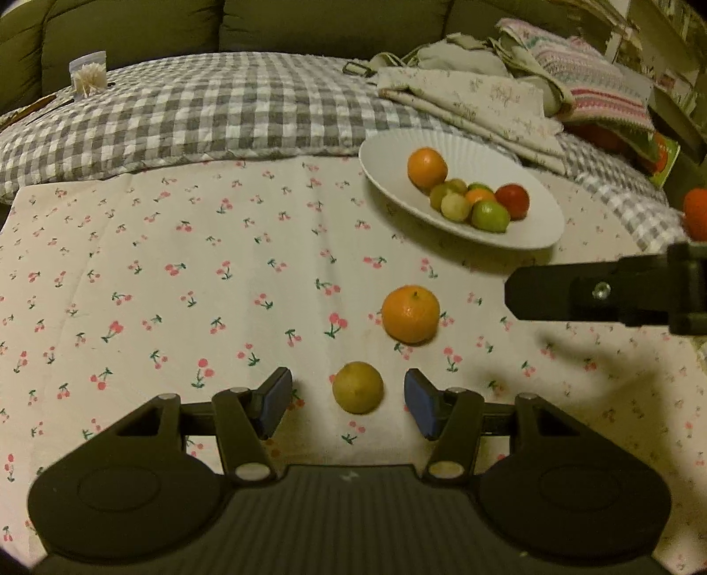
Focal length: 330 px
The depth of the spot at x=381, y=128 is 347 millimetres.
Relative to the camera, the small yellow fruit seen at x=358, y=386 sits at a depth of 160 millimetres.
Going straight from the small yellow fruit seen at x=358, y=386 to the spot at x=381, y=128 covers 307 millimetres.
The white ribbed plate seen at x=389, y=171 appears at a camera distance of 298 millimetres.
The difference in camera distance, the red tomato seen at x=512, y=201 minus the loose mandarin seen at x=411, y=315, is 84 millimetres.
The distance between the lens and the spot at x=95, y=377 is 154 millimetres.
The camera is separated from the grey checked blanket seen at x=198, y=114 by 296 millimetres.
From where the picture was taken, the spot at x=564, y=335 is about 223 millimetres away.
